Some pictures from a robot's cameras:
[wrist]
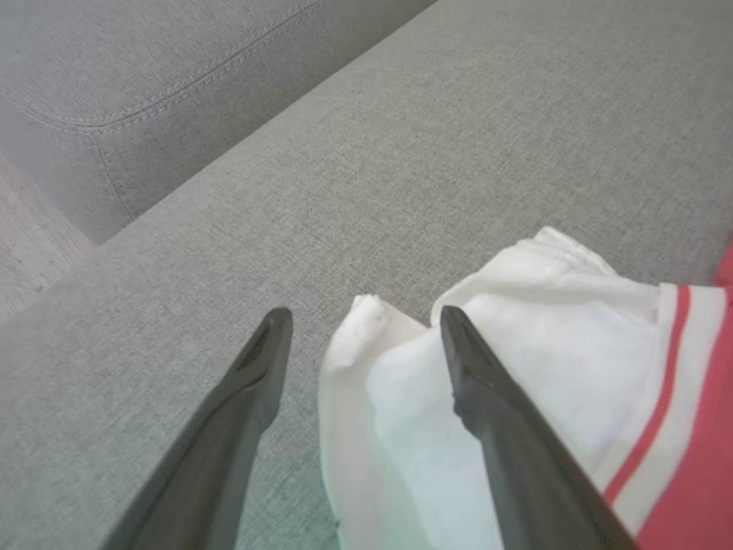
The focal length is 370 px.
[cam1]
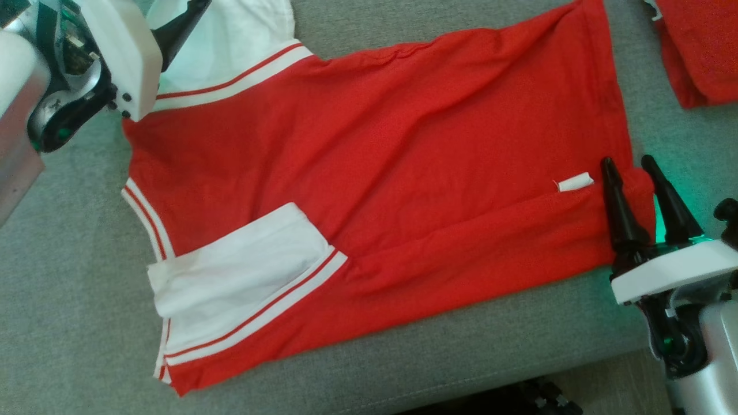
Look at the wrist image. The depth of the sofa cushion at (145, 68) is 25.3 cm.
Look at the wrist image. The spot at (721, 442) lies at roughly 9.5 cm from the camera.
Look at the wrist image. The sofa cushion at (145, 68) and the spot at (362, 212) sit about 20.9 cm from each other.
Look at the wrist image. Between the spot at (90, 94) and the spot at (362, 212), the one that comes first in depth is the spot at (362, 212).
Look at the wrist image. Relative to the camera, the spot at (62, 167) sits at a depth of 27.0 cm.
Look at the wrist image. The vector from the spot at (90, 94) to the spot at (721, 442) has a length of 36.3 cm.
